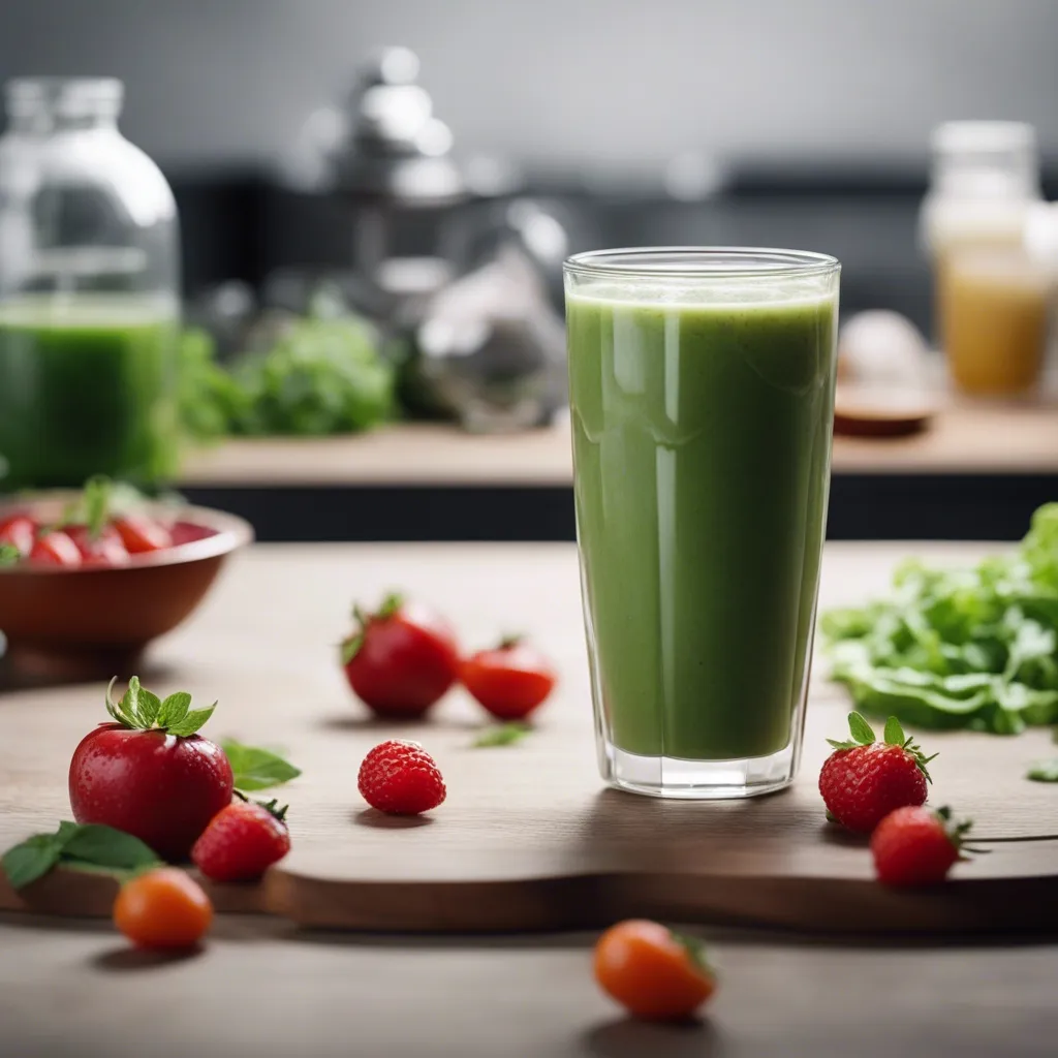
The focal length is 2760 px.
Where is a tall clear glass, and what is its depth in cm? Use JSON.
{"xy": [701, 505], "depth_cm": 75.5}
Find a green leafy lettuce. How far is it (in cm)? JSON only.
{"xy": [288, 383], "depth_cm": 133.6}
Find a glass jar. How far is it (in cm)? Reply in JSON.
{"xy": [985, 255], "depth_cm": 139.6}
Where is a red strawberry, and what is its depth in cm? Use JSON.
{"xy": [872, 775], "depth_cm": 72.9}
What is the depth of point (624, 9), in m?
1.762
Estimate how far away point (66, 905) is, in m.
0.709
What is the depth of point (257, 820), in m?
0.712
